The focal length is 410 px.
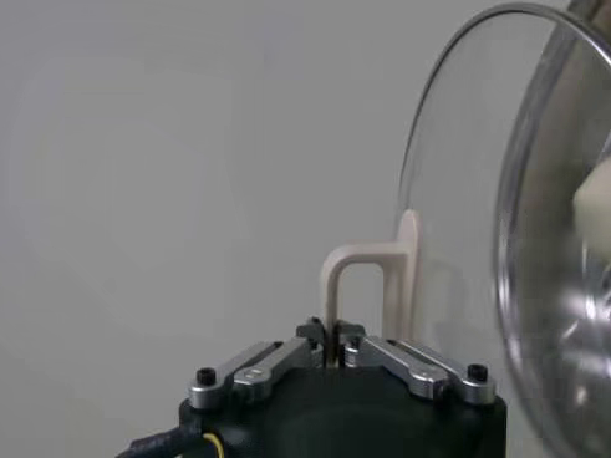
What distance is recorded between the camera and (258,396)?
0.498ft

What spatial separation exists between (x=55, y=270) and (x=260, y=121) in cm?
33.9

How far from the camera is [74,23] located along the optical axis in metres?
0.532

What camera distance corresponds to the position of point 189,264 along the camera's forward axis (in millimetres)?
533

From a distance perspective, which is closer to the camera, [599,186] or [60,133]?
[599,186]

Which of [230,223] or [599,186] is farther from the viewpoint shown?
[230,223]

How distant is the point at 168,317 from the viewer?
537 mm

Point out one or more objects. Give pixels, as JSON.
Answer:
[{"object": "cover", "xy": [466, 212]}, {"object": "steamer", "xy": [554, 360]}]

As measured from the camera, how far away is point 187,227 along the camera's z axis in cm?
53.2

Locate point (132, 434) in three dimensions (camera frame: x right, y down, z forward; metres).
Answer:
(-0.233, 0.276, 0.542)

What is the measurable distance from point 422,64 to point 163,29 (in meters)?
0.332

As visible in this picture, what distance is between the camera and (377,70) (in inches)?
20.38

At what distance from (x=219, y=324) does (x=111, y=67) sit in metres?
0.361

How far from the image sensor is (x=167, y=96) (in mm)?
529

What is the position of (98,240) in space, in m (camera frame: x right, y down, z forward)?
(-0.273, 0.016, 0.539)

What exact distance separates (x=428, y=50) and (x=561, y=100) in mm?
250

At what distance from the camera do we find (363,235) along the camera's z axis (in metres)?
0.524
